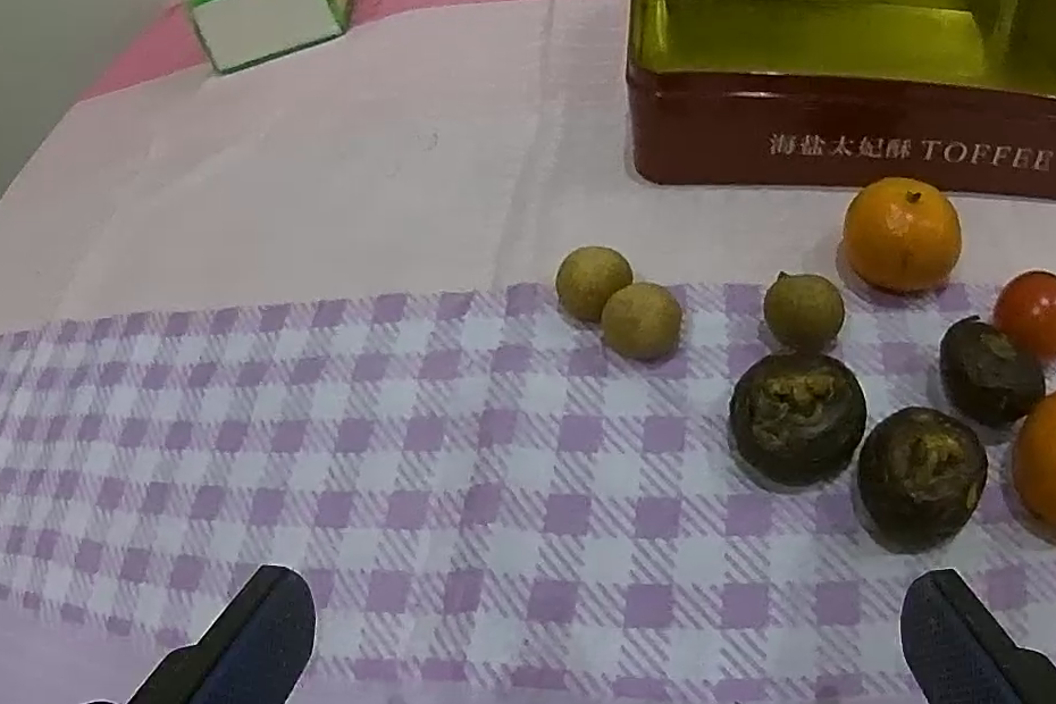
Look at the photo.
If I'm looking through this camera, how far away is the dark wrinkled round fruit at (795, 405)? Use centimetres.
about 18.3cm
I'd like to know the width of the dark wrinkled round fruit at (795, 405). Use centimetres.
about 3.8cm
